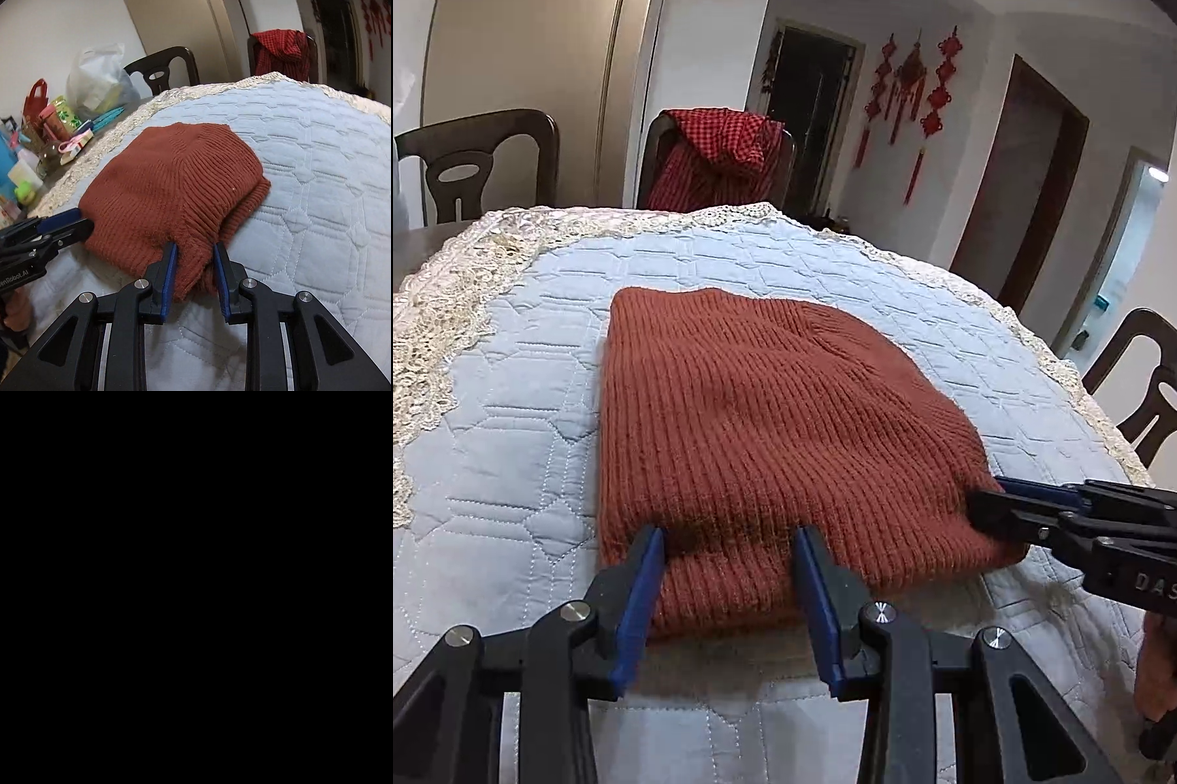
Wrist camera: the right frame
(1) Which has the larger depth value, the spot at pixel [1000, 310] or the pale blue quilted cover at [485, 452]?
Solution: spot at pixel [1000, 310]
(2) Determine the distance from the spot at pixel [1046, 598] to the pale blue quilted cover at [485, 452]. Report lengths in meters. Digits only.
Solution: 0.297
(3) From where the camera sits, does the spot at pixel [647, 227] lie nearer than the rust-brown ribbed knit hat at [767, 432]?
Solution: no
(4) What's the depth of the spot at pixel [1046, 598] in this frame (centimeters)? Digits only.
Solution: 16.6
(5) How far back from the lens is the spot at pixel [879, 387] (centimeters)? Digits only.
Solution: 19.5
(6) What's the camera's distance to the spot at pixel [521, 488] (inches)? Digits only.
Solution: 5.4
